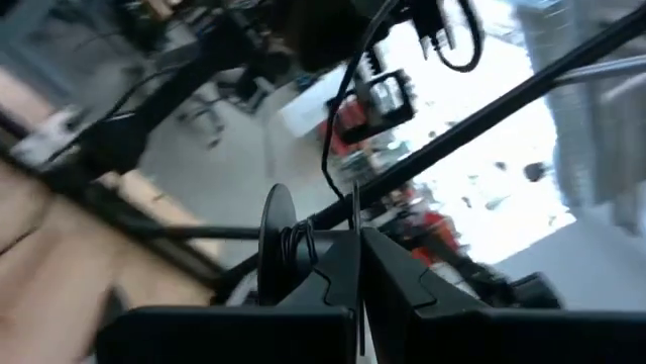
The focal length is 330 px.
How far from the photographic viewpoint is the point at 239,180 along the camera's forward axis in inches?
121.54

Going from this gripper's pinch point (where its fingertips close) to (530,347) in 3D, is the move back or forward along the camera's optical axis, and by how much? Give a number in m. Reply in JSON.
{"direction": "back", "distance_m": 0.074}

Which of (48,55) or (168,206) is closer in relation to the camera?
(168,206)

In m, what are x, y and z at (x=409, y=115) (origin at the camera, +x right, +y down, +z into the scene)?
(0.058, -0.047, 0.225)

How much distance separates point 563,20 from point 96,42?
3302 millimetres

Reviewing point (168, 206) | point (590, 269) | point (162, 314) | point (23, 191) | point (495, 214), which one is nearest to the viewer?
point (162, 314)

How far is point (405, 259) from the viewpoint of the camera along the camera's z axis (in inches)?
3.09

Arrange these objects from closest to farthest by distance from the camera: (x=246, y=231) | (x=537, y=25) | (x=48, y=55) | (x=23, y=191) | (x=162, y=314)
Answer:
(x=162, y=314)
(x=23, y=191)
(x=246, y=231)
(x=48, y=55)
(x=537, y=25)

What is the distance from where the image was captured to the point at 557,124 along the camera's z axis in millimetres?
2731

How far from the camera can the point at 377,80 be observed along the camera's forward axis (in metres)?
0.217

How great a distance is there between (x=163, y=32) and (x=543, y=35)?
294.7cm

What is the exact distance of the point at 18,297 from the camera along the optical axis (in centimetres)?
40.8

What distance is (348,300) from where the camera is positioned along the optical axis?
6.1 cm

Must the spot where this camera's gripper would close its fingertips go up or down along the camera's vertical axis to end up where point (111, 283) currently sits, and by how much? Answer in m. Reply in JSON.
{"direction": "down", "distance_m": 0.142}

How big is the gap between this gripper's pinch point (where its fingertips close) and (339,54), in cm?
13.3

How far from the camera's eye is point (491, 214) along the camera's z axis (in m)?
3.806

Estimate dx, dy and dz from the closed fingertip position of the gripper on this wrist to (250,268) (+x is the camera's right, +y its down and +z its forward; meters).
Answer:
(-0.178, 0.170, 0.630)

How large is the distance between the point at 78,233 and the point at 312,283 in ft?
2.008

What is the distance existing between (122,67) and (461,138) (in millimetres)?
2649

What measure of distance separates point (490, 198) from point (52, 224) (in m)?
4.102

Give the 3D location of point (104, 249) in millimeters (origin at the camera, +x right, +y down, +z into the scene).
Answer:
(-376, 110, 552)

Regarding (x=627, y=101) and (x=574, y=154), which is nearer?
(x=627, y=101)

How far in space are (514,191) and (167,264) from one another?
12.903 feet

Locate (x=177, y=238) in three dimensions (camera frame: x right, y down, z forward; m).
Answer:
(-0.295, 0.106, 0.649)

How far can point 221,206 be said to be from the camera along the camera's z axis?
8.435ft

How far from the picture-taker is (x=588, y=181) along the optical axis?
3060 millimetres
